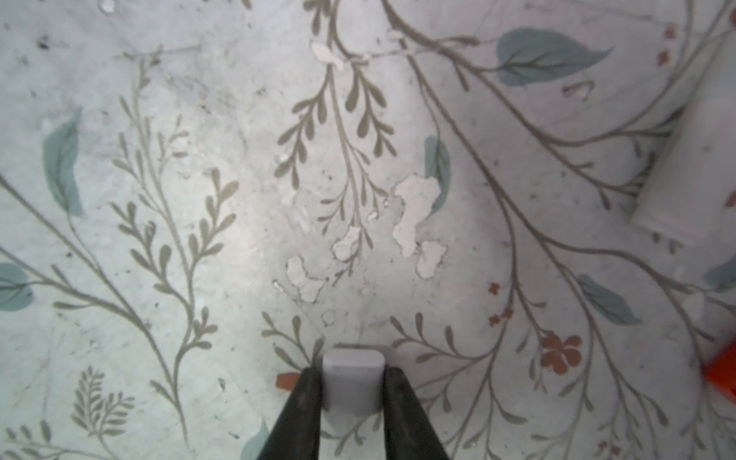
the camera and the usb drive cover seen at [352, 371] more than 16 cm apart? No.
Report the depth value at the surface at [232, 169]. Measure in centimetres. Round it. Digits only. 8
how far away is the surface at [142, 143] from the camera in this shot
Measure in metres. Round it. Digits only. 0.08
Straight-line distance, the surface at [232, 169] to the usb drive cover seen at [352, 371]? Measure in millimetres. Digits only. 68
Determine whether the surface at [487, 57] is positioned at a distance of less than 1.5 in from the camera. No.
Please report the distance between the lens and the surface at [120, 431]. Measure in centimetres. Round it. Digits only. 10
